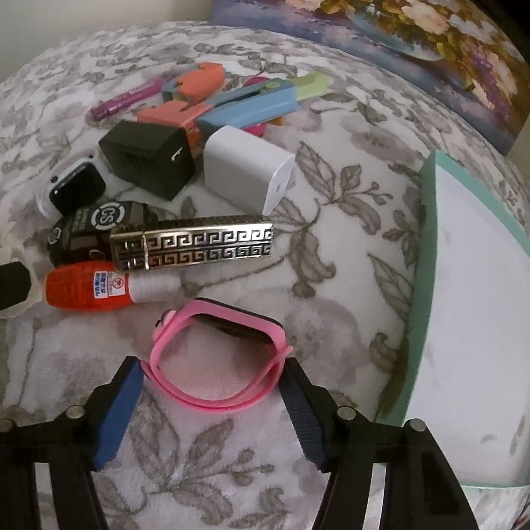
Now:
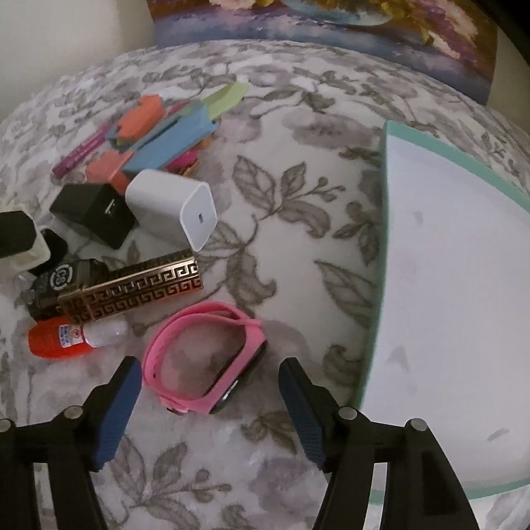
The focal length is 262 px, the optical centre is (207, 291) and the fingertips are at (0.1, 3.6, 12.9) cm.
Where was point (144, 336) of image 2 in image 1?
[197, 298]
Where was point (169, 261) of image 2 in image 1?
[246, 221]
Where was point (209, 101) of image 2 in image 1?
[299, 83]
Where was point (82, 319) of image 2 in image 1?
[132, 267]
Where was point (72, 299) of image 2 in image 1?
[128, 241]
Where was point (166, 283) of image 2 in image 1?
[238, 243]
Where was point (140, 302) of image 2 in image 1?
[206, 258]
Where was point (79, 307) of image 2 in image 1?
[134, 252]
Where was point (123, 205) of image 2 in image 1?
[188, 157]
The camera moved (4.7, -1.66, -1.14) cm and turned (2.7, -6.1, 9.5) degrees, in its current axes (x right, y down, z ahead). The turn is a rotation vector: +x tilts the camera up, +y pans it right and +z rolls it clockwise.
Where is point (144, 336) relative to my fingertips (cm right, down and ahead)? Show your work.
Same point in image 1: (197, 298)
Lens distortion: small
Corrected for the turn = (197, 298) rotated by (-2.7, 6.1, -9.5) degrees = (227, 310)
Disparity in x = 227 - 144 = 83 px
Pixels from centre = 227 - 207 = 20 px
Depth = (focal length * move right - pixels from centre * move ahead) / disparity = (262 * 4.7 - 20 * (-1.14)) / 83 = (1231.4 - (-22.8)) / 83 = 1254.2 / 83 = 15.1 cm
Right of the camera = (x - centre x) * depth / focal length = (144 - 207) * 15.1 / 262 = -3.6 cm
Down from the camera = (y - centre y) * depth / focal length = (336 - 291) * 15.1 / 262 = 2.6 cm
From the fingertips = (right, down, depth) - fingertips = (-3.6, 2.6, 15.1) - (0.1, 3.6, 12.9) = (-3.7, -1.0, 2.2) cm
Between the fingers? no
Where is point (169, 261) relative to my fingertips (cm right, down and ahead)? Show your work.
Same point in image 1: (246, 221)
Lens distortion: small
Corrected for the turn = (246, 221) rotated by (-2.7, 6.1, -9.5) degrees = (263, 225)
Disparity in x = 263 - 169 = 94 px
Pixels from centre = 263 - 207 = 56 px
Depth = (focal length * move right - pixels from centre * move ahead) / disparity = (262 * 4.7 - 56 * (-1.14)) / 94 = (1231.4 - (-63.84)) / 94 = 1295.24 / 94 = 13.8 cm
Right of the camera = (x - centre x) * depth / focal length = (169 - 207) * 13.8 / 262 = -2.0 cm
Down from the camera = (y - centre y) * depth / focal length = (261 - 291) * 13.8 / 262 = -1.6 cm
From the fingertips = (right, down, depth) - fingertips = (-2.0, -1.6, 13.8) - (0.1, 3.6, 12.9) = (-2.1, -5.2, 0.9) cm
Between the fingers? no
